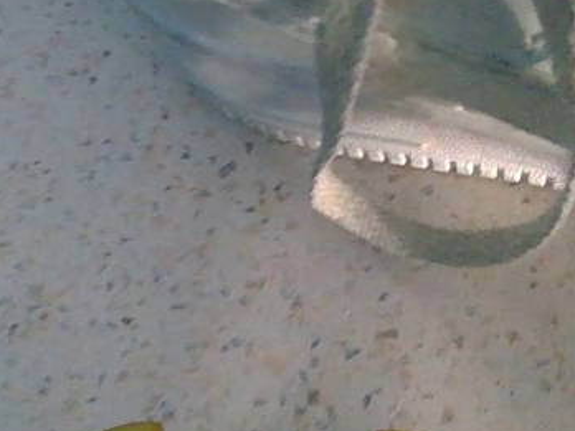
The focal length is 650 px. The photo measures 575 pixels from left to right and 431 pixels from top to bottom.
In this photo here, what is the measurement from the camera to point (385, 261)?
14.2 centimetres

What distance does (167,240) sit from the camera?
0.524 feet

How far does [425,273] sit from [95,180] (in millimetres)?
90

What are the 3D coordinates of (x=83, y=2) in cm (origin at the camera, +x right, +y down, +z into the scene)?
(-6.2, -6.4, 19.2)

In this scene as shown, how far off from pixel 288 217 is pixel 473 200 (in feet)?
0.137

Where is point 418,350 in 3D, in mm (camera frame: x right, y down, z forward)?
(27, 28, 135)

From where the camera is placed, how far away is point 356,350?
0.454ft

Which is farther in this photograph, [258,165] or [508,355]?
[258,165]

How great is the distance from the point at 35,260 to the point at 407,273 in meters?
0.098

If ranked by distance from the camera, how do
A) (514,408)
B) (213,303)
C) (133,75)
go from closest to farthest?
(514,408) → (213,303) → (133,75)

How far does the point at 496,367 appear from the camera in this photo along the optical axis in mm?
129

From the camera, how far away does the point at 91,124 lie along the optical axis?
17.7 cm

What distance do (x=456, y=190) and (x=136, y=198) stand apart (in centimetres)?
8.0

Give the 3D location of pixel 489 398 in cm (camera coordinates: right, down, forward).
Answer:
(4.0, 3.6, 12.8)

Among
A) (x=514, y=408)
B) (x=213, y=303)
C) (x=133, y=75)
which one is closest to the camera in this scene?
(x=514, y=408)

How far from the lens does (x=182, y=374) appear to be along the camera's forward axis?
14.8 centimetres

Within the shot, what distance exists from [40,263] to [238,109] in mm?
69

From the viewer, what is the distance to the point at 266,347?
14.4 cm

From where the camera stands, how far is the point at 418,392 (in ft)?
0.434

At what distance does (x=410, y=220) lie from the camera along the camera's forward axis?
0.141 meters

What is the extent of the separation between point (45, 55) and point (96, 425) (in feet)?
0.359

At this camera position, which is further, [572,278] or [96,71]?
[96,71]
